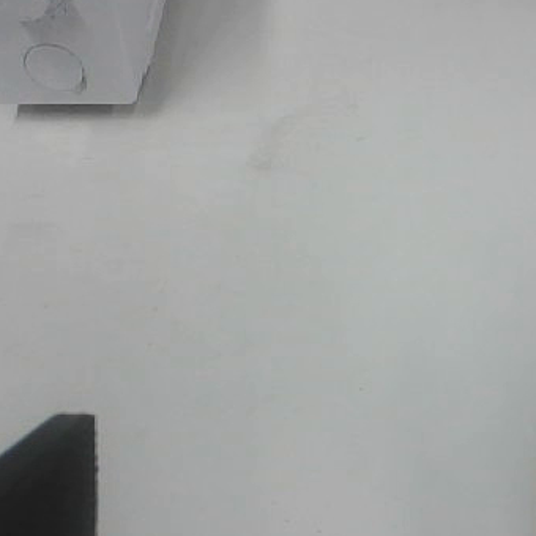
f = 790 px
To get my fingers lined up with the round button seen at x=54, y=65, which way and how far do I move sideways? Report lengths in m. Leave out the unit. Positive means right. -0.149
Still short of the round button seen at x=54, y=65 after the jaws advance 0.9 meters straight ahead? No
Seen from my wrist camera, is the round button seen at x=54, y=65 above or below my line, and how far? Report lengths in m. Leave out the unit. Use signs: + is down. -0.014
